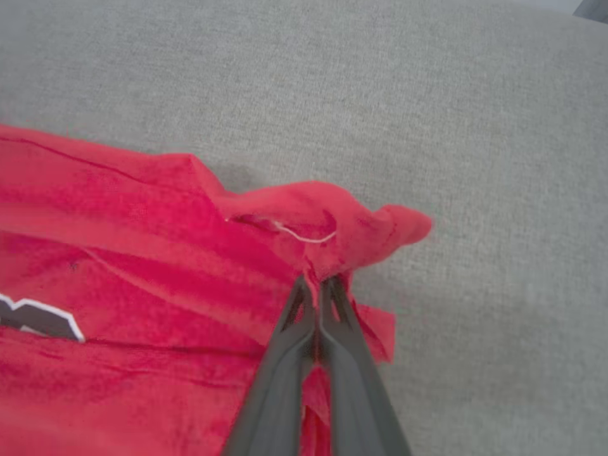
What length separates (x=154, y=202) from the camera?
0.161 m

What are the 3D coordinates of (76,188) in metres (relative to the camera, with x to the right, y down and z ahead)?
(-0.119, -0.021, 0.164)

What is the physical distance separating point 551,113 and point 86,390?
11.48 inches

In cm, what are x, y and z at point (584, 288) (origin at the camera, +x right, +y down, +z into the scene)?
(14.2, 3.1, 15.3)

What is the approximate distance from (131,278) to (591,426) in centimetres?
22.6

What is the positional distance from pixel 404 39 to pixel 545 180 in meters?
0.126

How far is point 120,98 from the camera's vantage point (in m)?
0.195

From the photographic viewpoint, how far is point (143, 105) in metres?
0.193

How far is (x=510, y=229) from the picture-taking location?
6.38 inches

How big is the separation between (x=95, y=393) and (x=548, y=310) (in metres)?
0.216

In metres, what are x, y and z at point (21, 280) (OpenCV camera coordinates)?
(-0.143, 0.027, 0.156)

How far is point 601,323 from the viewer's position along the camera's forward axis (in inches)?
5.81

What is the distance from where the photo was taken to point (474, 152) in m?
0.177

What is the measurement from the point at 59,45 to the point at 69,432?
0.244m

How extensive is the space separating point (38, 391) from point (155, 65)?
0.632 feet

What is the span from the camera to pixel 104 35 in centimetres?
21.6

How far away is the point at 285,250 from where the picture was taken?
5.99 inches

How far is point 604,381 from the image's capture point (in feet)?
0.460
